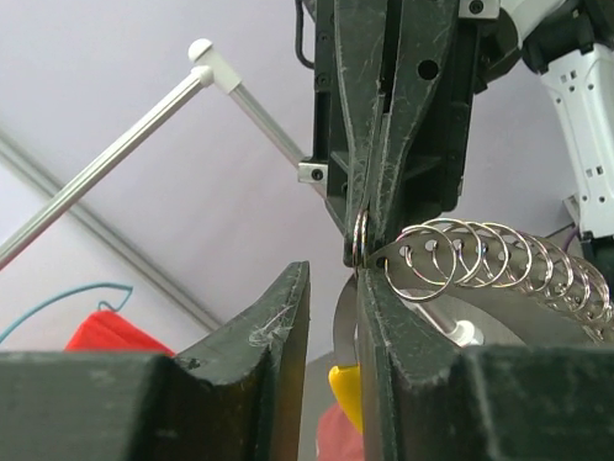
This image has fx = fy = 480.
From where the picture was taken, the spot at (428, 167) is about 7.8 inches away.
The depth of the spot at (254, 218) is 35.8 inches.
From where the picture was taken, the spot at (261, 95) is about 30.3 inches away.
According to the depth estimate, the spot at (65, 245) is 35.9 inches from the camera.
